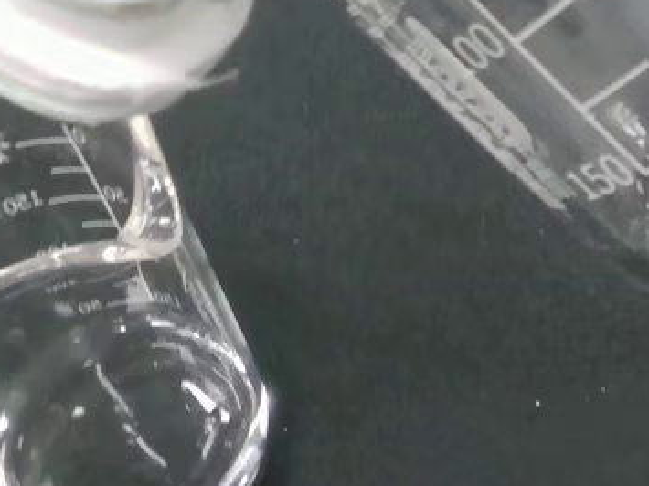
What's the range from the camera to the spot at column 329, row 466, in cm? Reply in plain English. Seen from the camera, the spot at column 329, row 466 lies at a depth of 25.3 centimeters.
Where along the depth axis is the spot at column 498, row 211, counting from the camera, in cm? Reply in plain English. From where the picture was taken, the spot at column 498, row 211 is about 29.3 centimeters away.
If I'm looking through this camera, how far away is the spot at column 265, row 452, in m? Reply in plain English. Along the camera's viewing axis, the spot at column 265, row 452 is 0.258 meters out.
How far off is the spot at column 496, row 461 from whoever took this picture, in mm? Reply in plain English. The z-distance from the camera to the spot at column 496, row 461 is 245 millimeters.
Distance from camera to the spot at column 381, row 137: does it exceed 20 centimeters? Yes.
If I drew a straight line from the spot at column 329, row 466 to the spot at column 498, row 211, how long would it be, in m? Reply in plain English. From the spot at column 329, row 466 to the spot at column 498, row 211 it is 0.084 meters.
